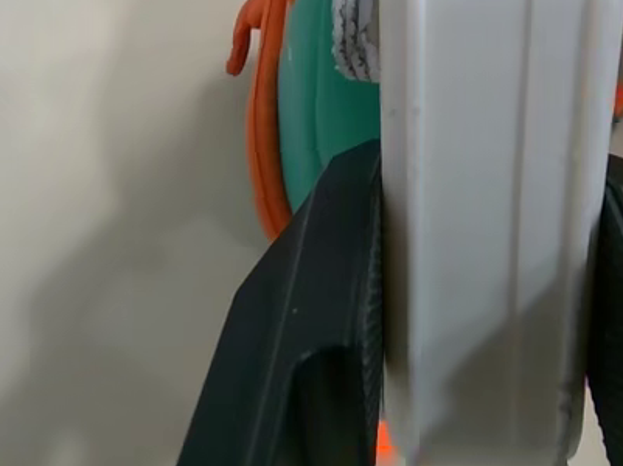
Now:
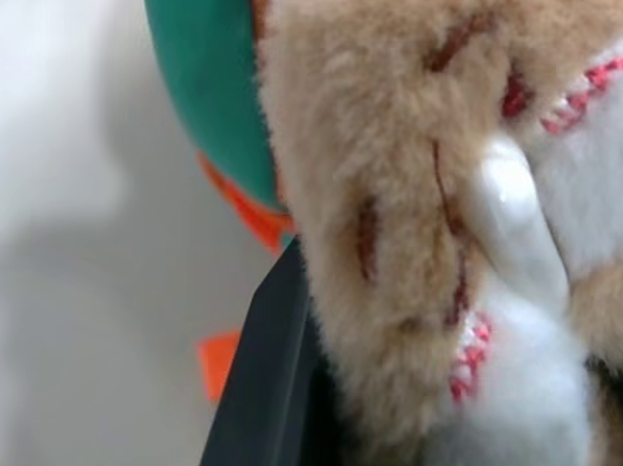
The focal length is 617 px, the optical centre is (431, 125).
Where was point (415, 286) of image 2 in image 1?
moved
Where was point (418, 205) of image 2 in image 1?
moved
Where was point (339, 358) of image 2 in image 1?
moved
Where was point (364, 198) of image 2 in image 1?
moved
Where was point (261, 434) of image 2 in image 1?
on the gripper
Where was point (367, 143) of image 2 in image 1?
moved
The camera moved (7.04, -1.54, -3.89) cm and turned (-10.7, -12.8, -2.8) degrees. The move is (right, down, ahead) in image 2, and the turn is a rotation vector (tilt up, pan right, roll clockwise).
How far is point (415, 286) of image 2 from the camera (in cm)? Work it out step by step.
Same point in image 1: it moved, so can't triangulate
Depth by eye ≈ 5.6 cm
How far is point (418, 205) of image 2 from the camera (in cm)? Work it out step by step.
Same point in image 1: it moved, so can't triangulate
Depth by eye ≈ 5.5 cm
